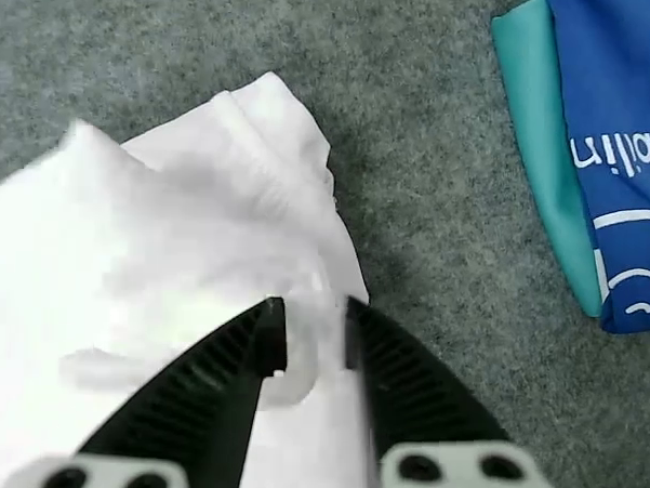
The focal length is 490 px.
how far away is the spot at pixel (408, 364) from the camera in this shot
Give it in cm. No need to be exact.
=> 10 centimeters
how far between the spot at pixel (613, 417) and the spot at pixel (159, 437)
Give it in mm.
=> 231 millimeters
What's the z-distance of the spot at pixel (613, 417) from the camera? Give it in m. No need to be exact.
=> 0.24 meters
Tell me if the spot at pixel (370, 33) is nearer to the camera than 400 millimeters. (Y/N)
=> Y
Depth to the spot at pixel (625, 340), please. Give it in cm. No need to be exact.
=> 24 centimeters
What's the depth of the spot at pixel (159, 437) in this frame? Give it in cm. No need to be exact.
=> 8 centimeters
